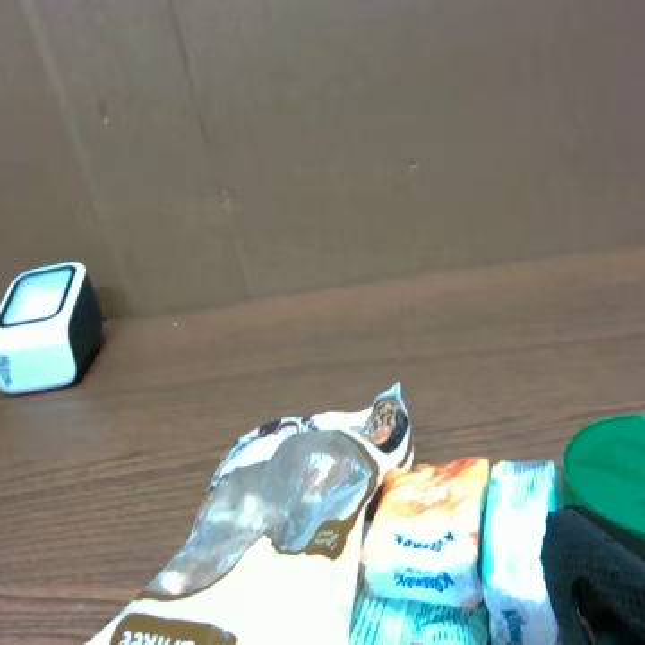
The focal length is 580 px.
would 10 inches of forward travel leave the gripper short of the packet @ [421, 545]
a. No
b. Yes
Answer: a
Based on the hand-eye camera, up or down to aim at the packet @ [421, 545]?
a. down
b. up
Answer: a
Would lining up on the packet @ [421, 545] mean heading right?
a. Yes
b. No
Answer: a
